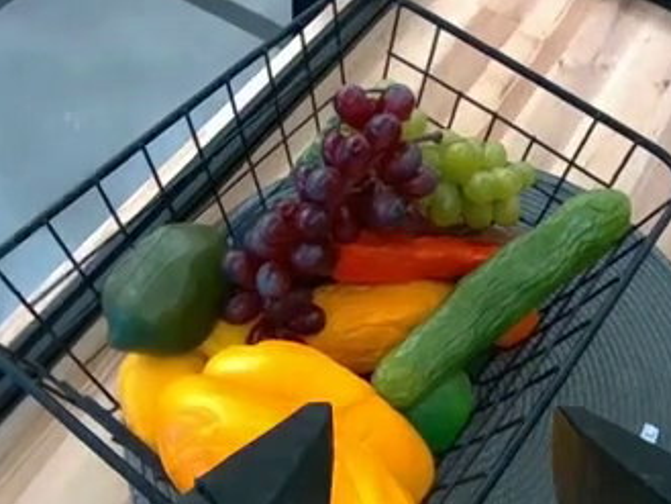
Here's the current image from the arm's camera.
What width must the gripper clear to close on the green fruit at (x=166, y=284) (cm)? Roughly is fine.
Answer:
approximately 6 cm
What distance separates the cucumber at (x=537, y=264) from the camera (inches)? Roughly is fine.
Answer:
approximately 13 in
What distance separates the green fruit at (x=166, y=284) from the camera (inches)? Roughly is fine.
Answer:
approximately 13 in
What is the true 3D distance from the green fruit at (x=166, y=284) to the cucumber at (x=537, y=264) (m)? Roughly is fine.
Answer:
approximately 0.18 m
